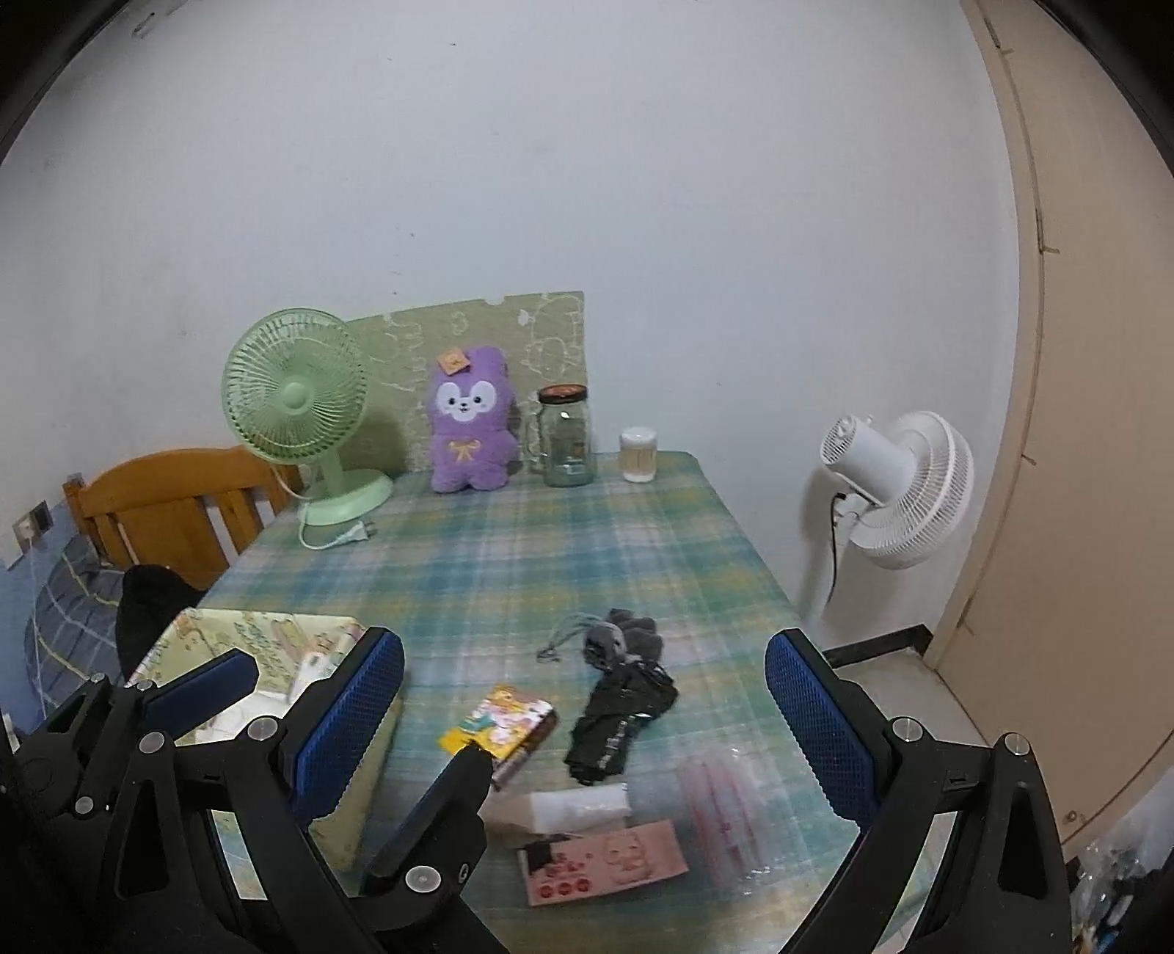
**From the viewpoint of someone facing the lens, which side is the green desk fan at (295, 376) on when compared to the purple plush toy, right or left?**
right

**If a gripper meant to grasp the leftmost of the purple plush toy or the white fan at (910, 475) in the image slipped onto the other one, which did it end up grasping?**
the white fan

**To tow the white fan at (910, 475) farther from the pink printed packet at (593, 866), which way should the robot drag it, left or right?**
right

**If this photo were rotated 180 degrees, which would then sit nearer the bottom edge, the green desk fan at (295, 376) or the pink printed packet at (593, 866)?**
the green desk fan

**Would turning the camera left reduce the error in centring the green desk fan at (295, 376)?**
yes

